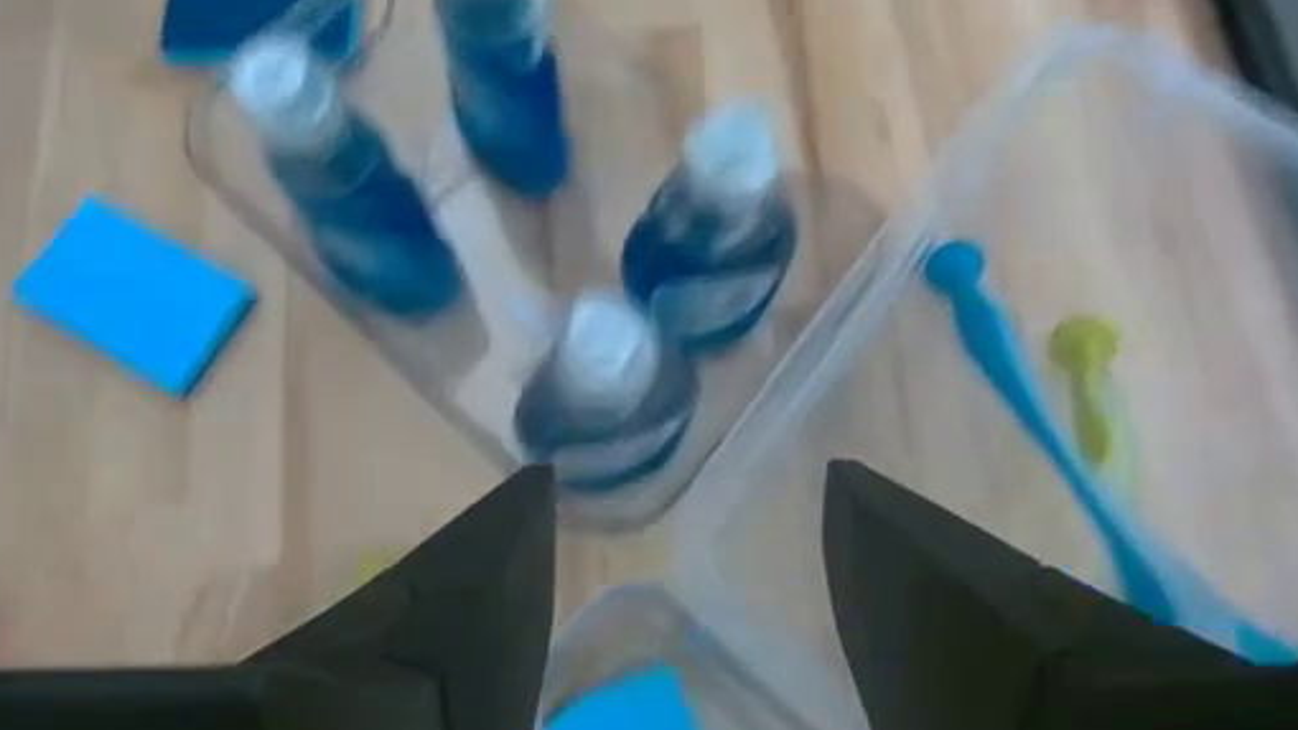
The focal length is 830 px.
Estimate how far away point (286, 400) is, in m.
0.407
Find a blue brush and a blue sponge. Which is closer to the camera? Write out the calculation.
Blue brush: at (1169, 591), depth: about 24.2 cm
Blue sponge: at (118, 286), depth: about 40.9 cm
Comparison: 24.2 < 40.9
Answer: blue brush
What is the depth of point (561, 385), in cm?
25.6
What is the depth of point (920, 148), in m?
0.448
